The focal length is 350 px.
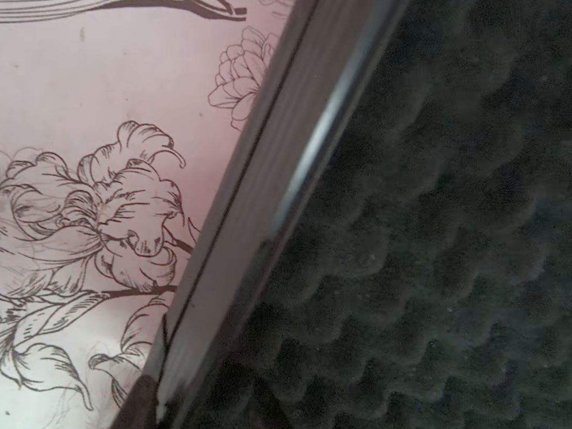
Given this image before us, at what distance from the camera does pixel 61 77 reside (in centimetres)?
15.5

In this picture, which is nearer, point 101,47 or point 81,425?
point 81,425

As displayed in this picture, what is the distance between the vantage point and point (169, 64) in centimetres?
18.4

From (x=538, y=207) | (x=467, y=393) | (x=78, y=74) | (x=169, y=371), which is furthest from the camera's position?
(x=78, y=74)

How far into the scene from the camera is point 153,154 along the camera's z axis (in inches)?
6.81

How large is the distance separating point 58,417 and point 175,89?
0.157 metres

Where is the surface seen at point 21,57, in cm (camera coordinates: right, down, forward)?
(-12.9, -7.2, 14.8)

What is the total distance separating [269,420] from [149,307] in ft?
0.334

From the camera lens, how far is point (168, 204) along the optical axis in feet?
0.569

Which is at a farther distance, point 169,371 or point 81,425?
point 81,425

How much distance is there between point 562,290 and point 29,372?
19.4cm

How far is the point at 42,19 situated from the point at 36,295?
0.129 metres

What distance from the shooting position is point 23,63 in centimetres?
14.8

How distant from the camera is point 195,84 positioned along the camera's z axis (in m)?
0.190

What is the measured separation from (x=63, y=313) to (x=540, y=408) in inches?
7.30

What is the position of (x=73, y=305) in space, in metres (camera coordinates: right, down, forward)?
(-0.096, 0.039, 0.146)

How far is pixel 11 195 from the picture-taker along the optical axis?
0.138m

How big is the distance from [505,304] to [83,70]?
19.5 cm

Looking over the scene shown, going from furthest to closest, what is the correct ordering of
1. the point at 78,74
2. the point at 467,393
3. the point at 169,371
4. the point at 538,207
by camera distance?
the point at 78,74 → the point at 467,393 → the point at 538,207 → the point at 169,371

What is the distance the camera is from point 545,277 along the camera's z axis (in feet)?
0.411

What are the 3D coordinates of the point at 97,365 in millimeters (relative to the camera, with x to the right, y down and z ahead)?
(-85, 64, 148)

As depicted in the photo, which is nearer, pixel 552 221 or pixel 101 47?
pixel 552 221

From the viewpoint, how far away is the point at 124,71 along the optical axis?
0.172 meters
